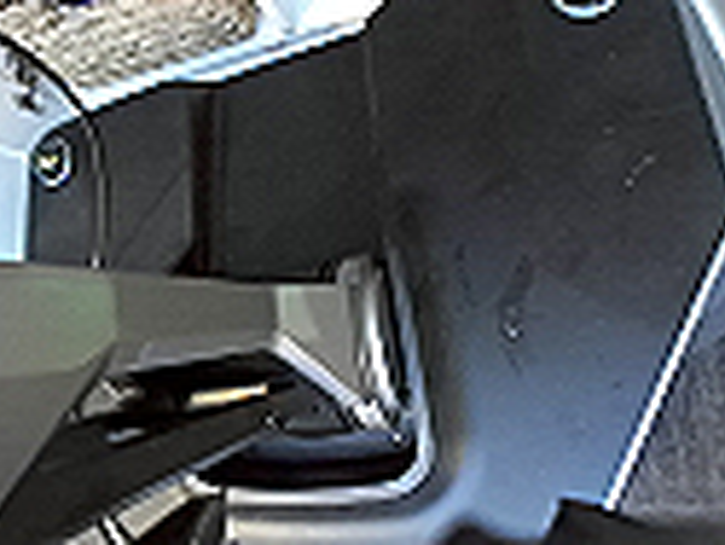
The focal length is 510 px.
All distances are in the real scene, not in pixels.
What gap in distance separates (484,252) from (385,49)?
203 millimetres

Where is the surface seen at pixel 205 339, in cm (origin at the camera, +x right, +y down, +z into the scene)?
(-6.0, 2.6, 19.0)

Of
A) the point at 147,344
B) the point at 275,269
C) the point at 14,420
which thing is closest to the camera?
the point at 14,420

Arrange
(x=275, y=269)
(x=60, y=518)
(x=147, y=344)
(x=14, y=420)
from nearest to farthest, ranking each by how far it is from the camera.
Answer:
(x=14, y=420), (x=60, y=518), (x=147, y=344), (x=275, y=269)

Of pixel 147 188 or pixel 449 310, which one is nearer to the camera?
pixel 449 310

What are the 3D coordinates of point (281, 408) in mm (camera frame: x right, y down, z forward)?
(-41, 69, 252)

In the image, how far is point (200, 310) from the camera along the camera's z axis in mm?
188

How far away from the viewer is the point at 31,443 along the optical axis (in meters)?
0.110

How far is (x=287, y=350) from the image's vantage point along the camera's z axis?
10.11 inches

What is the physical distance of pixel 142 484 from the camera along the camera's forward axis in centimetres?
15.6

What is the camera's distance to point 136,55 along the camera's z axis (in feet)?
2.212

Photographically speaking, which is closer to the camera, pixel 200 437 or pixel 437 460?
pixel 200 437

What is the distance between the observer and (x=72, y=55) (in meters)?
0.648

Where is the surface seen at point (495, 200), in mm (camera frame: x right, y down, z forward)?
(101, -55, 402)

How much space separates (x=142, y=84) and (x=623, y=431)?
75.0 centimetres

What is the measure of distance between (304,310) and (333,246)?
190mm

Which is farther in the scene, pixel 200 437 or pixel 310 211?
pixel 310 211

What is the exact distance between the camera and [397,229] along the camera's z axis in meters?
0.419

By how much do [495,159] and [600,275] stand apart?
0.115 meters

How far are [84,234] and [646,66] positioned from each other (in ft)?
1.724

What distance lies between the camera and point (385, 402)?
33.5 centimetres

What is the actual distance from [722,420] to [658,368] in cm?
35.2

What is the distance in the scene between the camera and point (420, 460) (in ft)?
1.170
